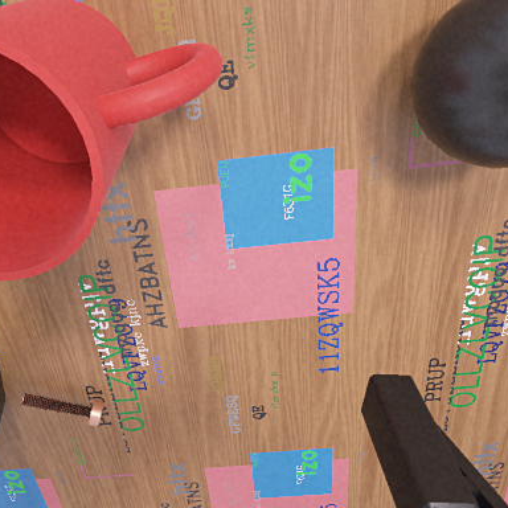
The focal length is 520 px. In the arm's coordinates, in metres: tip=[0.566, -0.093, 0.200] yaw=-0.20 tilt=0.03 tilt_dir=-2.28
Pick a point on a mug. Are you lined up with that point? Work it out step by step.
Mug: pixel (3, 136)
Going straight down, the gripper lands at: (198, 146)
Gap right in the image ≈ -0.088 m
Gap up in the image ≈ 0.003 m
Image right, in the arm's axes = (cos(yaw), sin(yaw)) = (cos(-0.20), sin(-0.20)) = (0.980, -0.199)
Image up, in the arm's axes = (-sin(yaw), cos(yaw)) = (0.199, 0.980)
Move = gap right × image right + gap up × image up = -0.088 × (0.980, -0.199) + 0.003 × (0.199, 0.980) = (-0.086, 0.020) m
New position = tip + move = (0.566, -0.093) + (-0.086, 0.020) = (0.480, -0.073) m
Length of the move = √((-0.086)² + 0.020²) = 0.088 m
Lined up (within 0.02 m)? 0.088 ≥ 0.02, so no
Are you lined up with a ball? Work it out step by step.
Ball: pixel (479, 82)
Going straight down, the gripper lands at: (198, 146)
Gap right in the image ≈ 0.092 m
Gap up in the image ≈ 0.045 m
Image right, in the arm's axes = (cos(yaw), sin(yaw)) = (cos(-0.20), sin(-0.20)) = (0.980, -0.199)
Image up, in the arm's axes = (-sin(yaw), cos(yaw)) = (0.199, 0.980)
Move = gap right × image right + gap up × image up = 0.092 × (0.980, -0.199) + 0.045 × (0.199, 0.980) = (0.099, 0.026) m
New position = tip + move = (0.566, -0.093) + (0.099, 0.026) = (0.665, -0.067) m
Length of the move = √(0.099² + 0.026²) = 0.102 m
Lined up (within 0.02 m)? 0.102 ≥ 0.02, so no
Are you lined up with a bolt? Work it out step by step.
Bolt: pixel (65, 406)
Going straight down, the gripper lands at: (198, 146)
Gap right in the image ≈ -0.074 m
Gap up in the image ≈ -0.166 m
Image right, in the arm's axes = (cos(yaw), sin(yaw)) = (cos(-0.20), sin(-0.20)) = (0.980, -0.199)
Image up, in the arm's axes = (-sin(yaw), cos(yaw)) = (0.199, 0.980)
Move = gap right × image right + gap up × image up = -0.074 × (0.980, -0.199) + (-0.166) × (0.199, 0.980) = (-0.106, -0.148) m
New position = tip + move = (0.566, -0.093) + (-0.106, -0.148) = (0.460, -0.241) m
Length of the move = √((-0.106)² + (-0.148)²) = 0.182 m
Lined up (within 0.02 m)? 0.182 ≥ 0.02, so no
